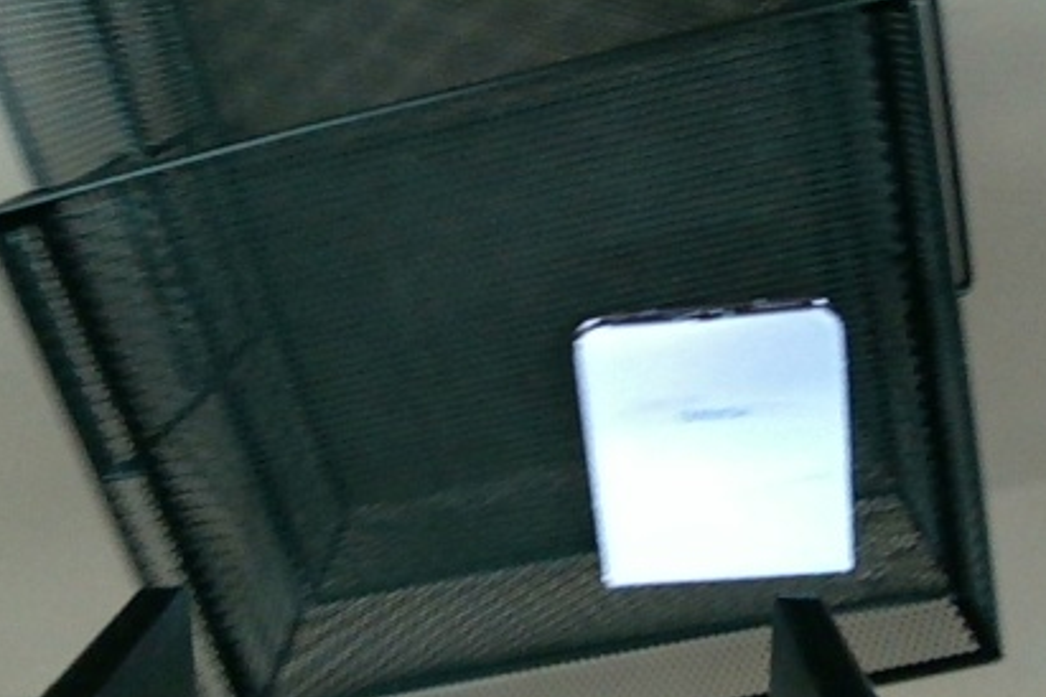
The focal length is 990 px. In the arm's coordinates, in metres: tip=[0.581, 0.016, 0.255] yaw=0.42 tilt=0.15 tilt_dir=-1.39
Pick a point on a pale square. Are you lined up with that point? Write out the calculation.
Pale square: pixel (716, 446)
Going straight down, the gripper lands at: (545, 245)
Offset right in the picture ≈ 0.054 m
Offset up in the picture ≈ -0.024 m
Picture right, in the arm's axes = (cos(yaw), sin(yaw)) = (cos(0.42), sin(0.42)) = (0.913, 0.408)
Picture up, in the arm's axes = (-sin(yaw), cos(yaw)) = (-0.408, 0.913)
Move = offset right * picture right + offset up * picture up = 0.054 * (0.913, 0.408) + (-0.024) * (-0.408, 0.913) = (0.059, 0.000) m
Goal = tip + move = (0.581, 0.016) + (0.059, 0.000) = (0.640, 0.016) m
Distance to move = sqrt(0.059^2 + 0.000^2) = 0.059 m
Lined up (within 0.02 m)? 0.059 >= 0.02, so no
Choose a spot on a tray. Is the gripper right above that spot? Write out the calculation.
Tray: pixel (194, 413)
Going straight down, the gripper lands at: (545, 245)
Offset right in the picture ≈ -0.119 m
Offset up in the picture ≈ -0.039 m
Picture right, in the arm's axes = (cos(yaw), sin(yaw)) = (cos(0.42), sin(0.42)) = (0.913, 0.408)
Picture up, in the arm's axes = (-sin(yaw), cos(yaw)) = (-0.408, 0.913)
Move = offset right * picture right + offset up * picture up = -0.119 * (0.913, 0.408) + (-0.039) * (-0.408, 0.913) = (-0.093, -0.084) m
Goal = tip + move = (0.581, 0.016) + (-0.093, -0.084) = (0.488, -0.068) m
Distance to move = sqrt((-0.093)^2 + (-0.084)^2) = 0.125 m
Lined up (within 0.02 m)? 0.125 >= 0.02, so no
